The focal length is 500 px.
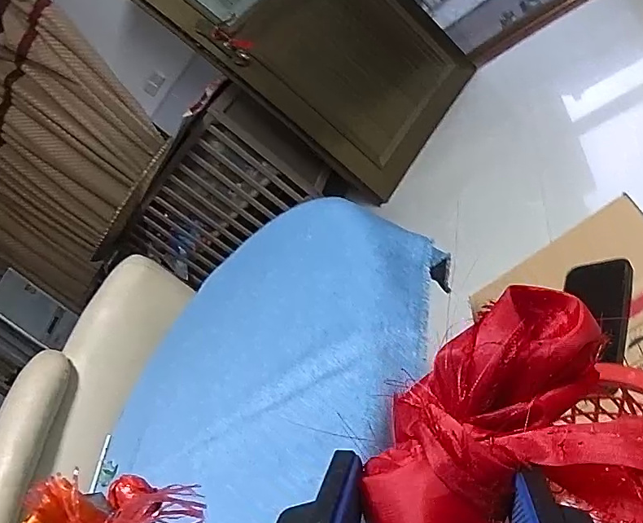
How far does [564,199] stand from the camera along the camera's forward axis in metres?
1.239

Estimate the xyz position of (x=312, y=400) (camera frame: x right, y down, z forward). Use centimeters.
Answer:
(-0.9, 10.7, 37.9)

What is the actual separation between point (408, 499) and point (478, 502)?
0.053 ft

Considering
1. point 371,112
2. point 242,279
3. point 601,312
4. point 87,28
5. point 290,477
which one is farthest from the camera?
point 87,28

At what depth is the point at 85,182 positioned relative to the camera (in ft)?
11.095

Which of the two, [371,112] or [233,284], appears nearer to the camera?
[233,284]

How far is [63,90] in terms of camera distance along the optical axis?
2866 millimetres

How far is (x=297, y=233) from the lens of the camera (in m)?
0.671

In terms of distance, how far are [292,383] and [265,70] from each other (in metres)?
1.709

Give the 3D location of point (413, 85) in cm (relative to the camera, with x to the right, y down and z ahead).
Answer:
(39.7, -82.8, 222.0)

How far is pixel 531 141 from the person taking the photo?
5.091ft

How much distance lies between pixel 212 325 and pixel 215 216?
1860mm

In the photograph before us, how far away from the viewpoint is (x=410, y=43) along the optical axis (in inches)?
86.90

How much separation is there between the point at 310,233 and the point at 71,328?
14.506 ft

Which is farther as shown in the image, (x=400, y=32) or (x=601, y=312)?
(x=400, y=32)

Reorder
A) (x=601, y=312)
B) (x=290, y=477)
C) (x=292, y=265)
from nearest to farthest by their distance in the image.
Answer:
(x=290, y=477) → (x=601, y=312) → (x=292, y=265)

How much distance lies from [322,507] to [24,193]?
4271 millimetres

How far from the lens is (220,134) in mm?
2189

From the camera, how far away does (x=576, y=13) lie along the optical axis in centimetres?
193.9

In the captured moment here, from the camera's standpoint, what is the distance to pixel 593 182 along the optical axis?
1.183 metres

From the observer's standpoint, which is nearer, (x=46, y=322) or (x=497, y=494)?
(x=497, y=494)

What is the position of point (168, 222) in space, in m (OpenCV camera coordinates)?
(-0.837, -0.223, 2.636)

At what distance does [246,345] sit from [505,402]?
491mm
